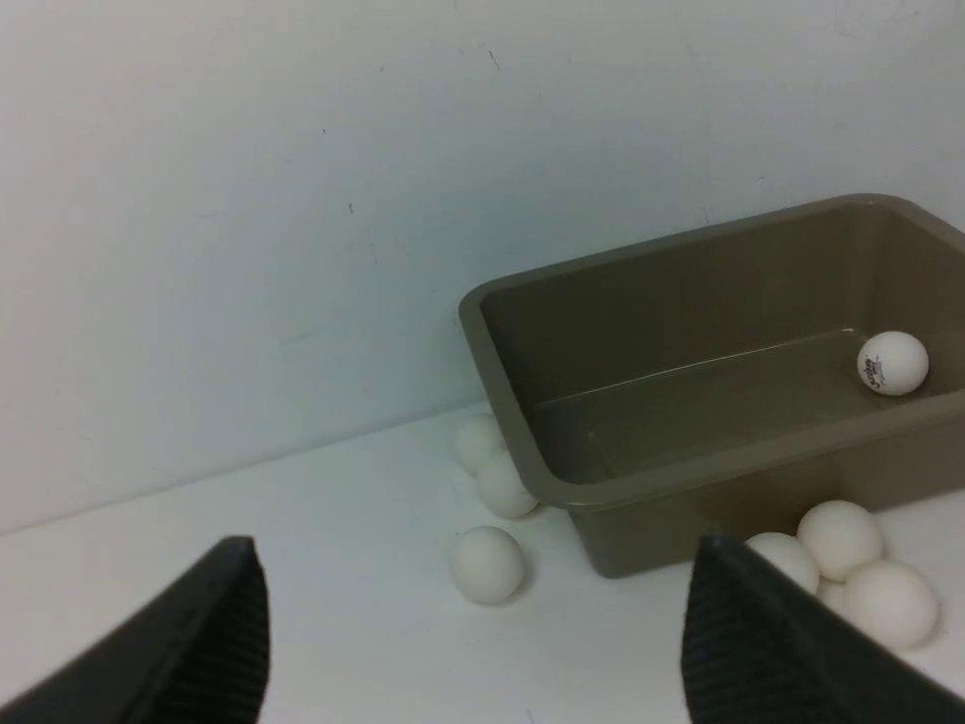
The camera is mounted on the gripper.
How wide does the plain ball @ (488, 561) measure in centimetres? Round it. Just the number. 4
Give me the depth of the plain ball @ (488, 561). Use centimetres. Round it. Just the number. 51
